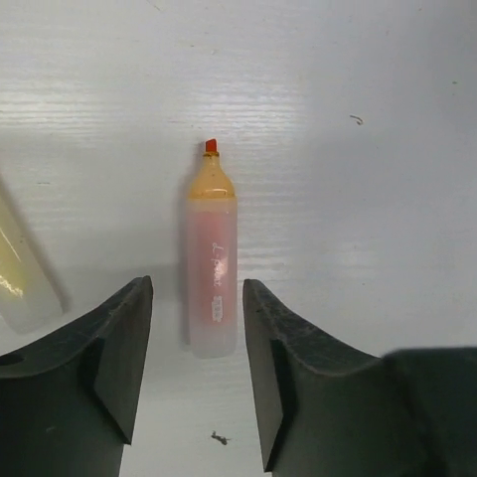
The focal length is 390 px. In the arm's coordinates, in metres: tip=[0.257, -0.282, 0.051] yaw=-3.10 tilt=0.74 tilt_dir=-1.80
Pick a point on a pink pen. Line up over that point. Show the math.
Pink pen: pixel (211, 198)
Spot straight below the gripper: (181, 263)
Offset right in the image ≈ 0.012 m
Offset up in the image ≈ 0.032 m
Image right, in the arm's axes = (cos(yaw), sin(yaw)) = (cos(-3.10), sin(-3.10)) = (-0.999, -0.042)
Image up, in the arm's axes = (-sin(yaw), cos(yaw)) = (0.042, -0.999)
Move = offset right × image right + offset up × image up = 0.012 × (-0.999, -0.042) + 0.032 × (0.042, -0.999) = (-0.011, -0.032) m
New position = tip + move = (0.257, -0.282) + (-0.011, -0.032) = (0.246, -0.314) m
Distance to move = √((-0.011)² + (-0.032)²) = 0.034 m
Lined up already (within 0.02 m)? 0.034 ≥ 0.02, so no
